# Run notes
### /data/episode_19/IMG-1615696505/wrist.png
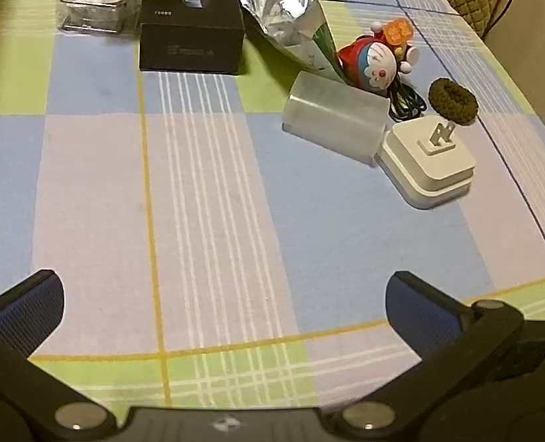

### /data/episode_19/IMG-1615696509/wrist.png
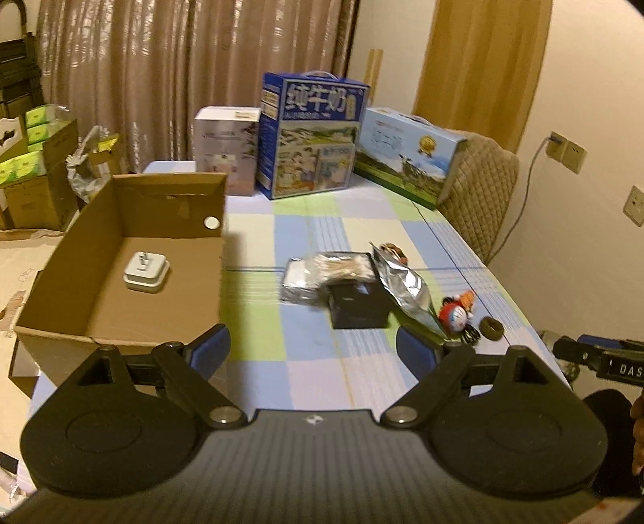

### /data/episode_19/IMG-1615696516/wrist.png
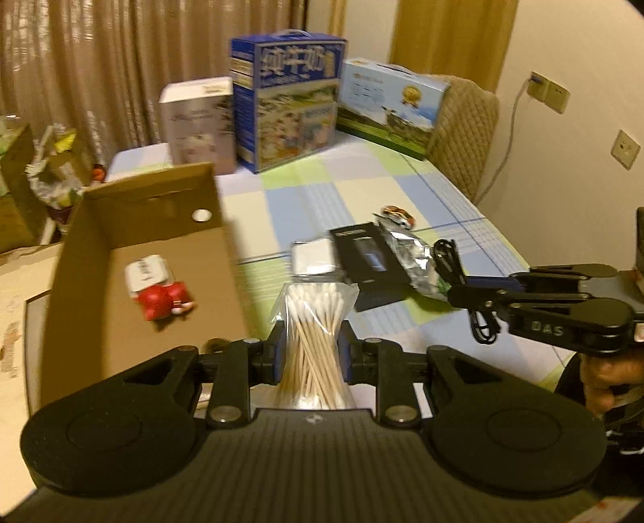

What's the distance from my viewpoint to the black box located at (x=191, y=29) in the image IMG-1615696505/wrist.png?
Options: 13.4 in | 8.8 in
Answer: 13.4 in
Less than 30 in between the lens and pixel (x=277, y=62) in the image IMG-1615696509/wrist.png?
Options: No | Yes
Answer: No
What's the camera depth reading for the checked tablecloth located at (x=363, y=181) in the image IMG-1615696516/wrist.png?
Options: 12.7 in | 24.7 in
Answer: 24.7 in
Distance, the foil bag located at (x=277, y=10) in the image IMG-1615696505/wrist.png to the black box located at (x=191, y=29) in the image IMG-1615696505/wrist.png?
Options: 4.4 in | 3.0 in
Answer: 3.0 in
